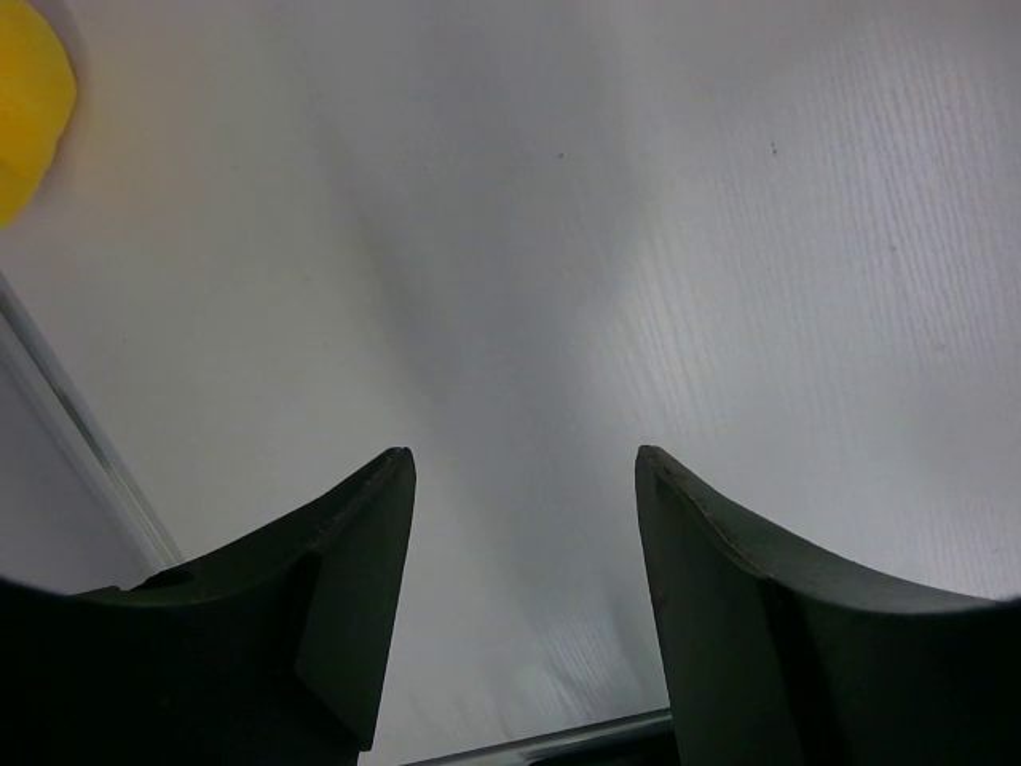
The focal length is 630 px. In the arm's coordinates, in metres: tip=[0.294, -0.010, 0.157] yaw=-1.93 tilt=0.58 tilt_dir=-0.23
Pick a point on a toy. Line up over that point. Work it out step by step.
Toy: pixel (29, 112)
Spot straight below the gripper: (553, 335)
Gap right in the picture ≈ -0.201 m
Gap up in the picture ≈ 0.095 m
Picture right, in the arm's axes = (cos(yaw), sin(yaw)) = (cos(-1.93), sin(-1.93)) = (-0.352, -0.936)
Picture up, in the arm's axes = (-sin(yaw), cos(yaw)) = (0.936, -0.352)
Move = gap right * picture right + gap up * picture up = -0.201 * (-0.352, -0.936) + 0.095 * (0.936, -0.352) = (0.160, 0.155) m
Target = tip + move = (0.294, -0.010) + (0.160, 0.155) = (0.454, 0.145) m
Length of the move = sqrt(0.160^2 + 0.155^2) = 0.223 m
Lined up before moving (within 0.02 m)? 0.223 >= 0.02, so no
